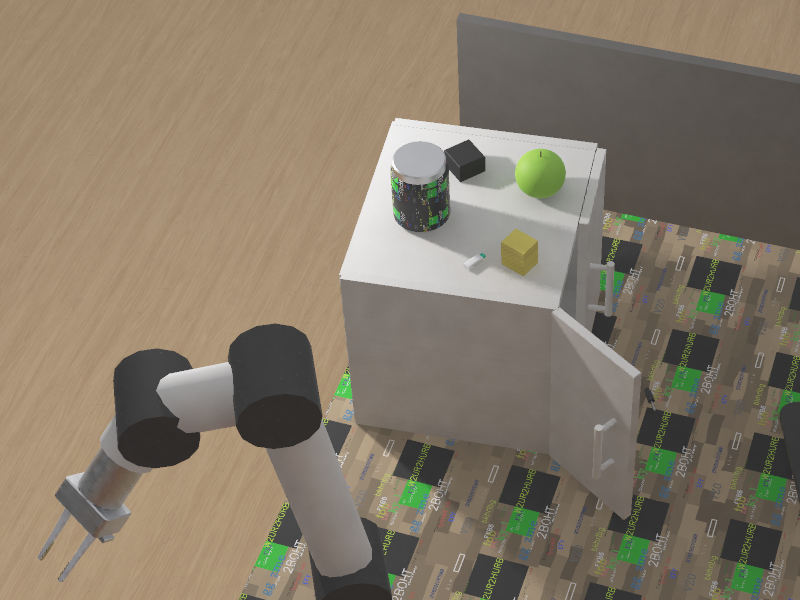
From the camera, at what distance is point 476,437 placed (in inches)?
107.62

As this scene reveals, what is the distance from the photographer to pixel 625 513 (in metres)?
2.63

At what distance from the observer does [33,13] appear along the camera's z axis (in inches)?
187.04

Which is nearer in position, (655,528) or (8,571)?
(655,528)

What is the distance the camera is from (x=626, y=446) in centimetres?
251.4

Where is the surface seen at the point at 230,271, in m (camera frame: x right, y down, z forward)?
(-0.374, -0.063, 4.118)

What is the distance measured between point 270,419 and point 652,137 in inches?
49.77

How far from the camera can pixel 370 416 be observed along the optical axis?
2756mm

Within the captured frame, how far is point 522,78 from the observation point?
311.4 cm

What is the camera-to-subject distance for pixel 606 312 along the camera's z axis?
9.021 ft

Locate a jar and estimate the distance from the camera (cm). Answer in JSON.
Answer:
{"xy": [420, 186], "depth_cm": 252.2}

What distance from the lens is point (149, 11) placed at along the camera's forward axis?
473.4 centimetres

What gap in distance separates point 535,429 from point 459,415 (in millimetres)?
112

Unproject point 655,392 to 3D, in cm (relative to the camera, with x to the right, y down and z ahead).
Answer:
(38.2, 13.8, 279.0)

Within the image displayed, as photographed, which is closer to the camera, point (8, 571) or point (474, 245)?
point (474, 245)

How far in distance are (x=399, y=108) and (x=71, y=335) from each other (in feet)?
3.23

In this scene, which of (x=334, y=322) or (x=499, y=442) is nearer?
(x=499, y=442)

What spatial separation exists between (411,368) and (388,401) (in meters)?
0.09
